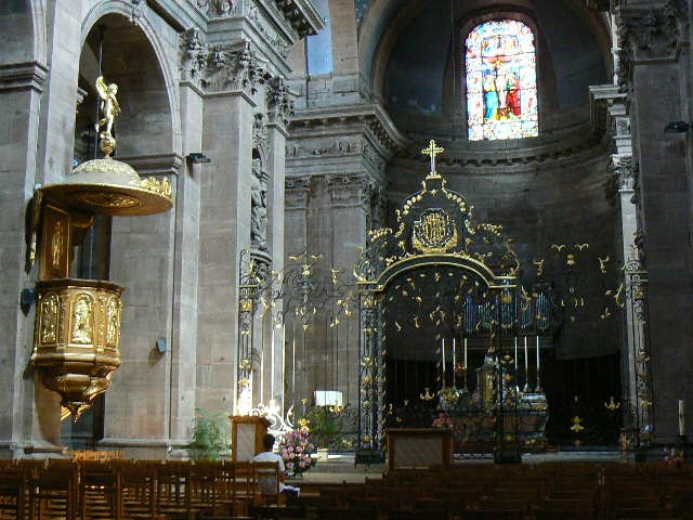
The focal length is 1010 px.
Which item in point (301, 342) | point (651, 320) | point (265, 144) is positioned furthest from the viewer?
point (301, 342)

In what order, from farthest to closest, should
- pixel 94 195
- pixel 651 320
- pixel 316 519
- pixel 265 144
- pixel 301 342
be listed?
pixel 301 342
pixel 265 144
pixel 651 320
pixel 94 195
pixel 316 519

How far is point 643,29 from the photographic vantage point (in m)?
19.1

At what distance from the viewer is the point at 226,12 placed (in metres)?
20.4

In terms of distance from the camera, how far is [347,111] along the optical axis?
30516 millimetres

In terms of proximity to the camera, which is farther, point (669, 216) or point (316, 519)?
point (669, 216)

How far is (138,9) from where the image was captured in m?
17.7

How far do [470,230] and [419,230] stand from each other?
112cm

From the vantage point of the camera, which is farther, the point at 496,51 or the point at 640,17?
the point at 496,51

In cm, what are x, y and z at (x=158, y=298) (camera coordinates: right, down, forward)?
(-340, 69, 1831)

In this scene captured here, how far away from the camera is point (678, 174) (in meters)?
18.6

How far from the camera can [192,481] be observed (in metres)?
10.3

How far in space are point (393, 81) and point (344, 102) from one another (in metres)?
5.17

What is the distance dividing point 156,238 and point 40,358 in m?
5.39

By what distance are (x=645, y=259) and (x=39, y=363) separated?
35.6 feet

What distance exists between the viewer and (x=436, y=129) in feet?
119

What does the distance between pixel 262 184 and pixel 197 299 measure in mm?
3597

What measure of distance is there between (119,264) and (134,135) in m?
2.47

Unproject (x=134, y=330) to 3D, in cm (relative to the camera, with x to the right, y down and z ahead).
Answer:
(-382, 128, 1827)

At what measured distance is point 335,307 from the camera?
30953 millimetres

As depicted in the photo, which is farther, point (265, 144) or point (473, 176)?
point (473, 176)

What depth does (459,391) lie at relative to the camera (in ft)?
86.5

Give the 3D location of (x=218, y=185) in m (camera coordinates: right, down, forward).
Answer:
(-2.51, -1.45, 19.80)
